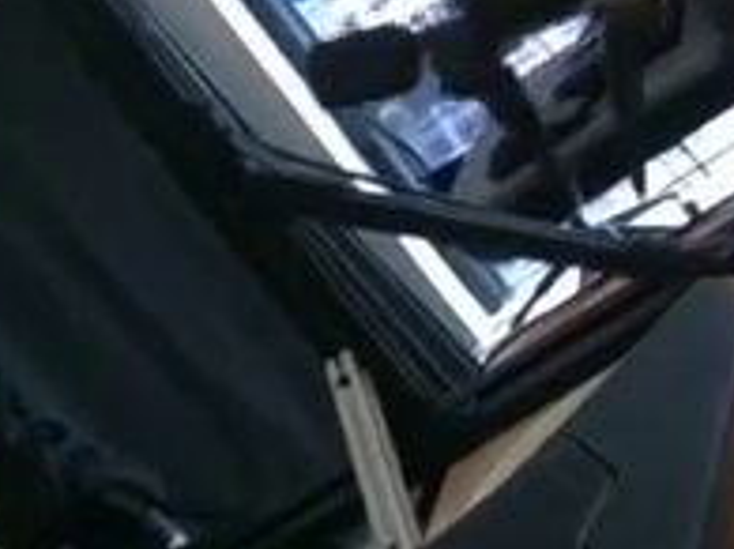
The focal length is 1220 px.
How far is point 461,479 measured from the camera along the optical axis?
2.825 ft

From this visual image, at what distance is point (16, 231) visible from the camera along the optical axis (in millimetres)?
3322

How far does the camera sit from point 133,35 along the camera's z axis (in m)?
0.834

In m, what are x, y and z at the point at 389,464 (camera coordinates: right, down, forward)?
(0.020, 0.126, 0.860)

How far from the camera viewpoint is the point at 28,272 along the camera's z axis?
3306 mm

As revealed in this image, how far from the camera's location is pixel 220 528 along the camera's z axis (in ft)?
3.422

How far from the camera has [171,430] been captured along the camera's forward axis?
331.9 centimetres

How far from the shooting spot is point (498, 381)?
2.991 ft

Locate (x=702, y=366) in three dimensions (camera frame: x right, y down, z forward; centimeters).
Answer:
(2.3, 0.7, 8.2)

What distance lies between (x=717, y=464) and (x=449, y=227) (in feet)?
2.560

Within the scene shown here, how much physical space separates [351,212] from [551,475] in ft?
2.557

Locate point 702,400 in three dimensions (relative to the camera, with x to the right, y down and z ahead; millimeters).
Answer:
(21, 8, 77)

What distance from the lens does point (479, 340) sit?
977 mm

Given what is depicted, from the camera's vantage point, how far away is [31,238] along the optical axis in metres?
3.332
